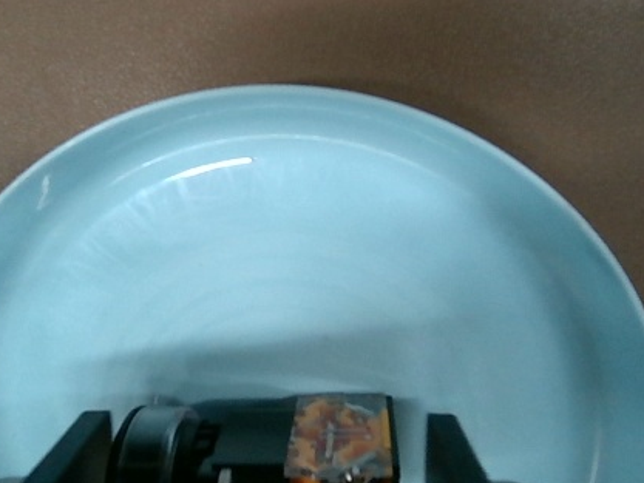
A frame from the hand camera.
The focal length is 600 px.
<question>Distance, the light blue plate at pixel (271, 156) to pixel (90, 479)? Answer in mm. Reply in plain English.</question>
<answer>Between the light blue plate at pixel (271, 156) and pixel (90, 479), the distance is 87 millimetres.</answer>
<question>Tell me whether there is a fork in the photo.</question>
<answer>No, there isn't</answer>
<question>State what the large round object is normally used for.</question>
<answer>Serving or holding food</answer>
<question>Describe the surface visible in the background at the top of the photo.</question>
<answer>It is a plain brown surface with a slightly grainy look.</answer>
